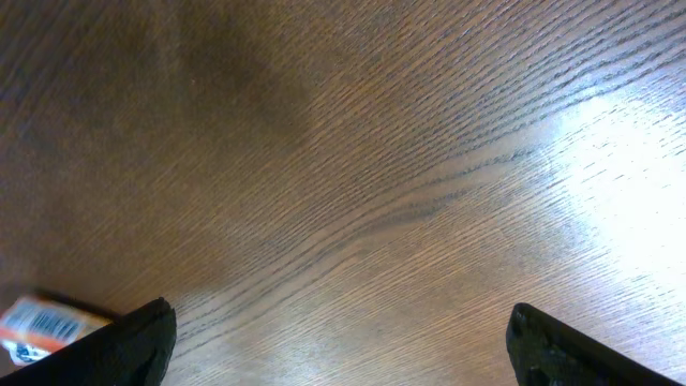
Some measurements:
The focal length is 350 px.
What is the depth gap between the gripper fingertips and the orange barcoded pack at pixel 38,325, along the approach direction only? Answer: 3.8 in
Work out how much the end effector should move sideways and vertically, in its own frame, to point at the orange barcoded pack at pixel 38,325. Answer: left: 7.8 in, down: 4.0 in
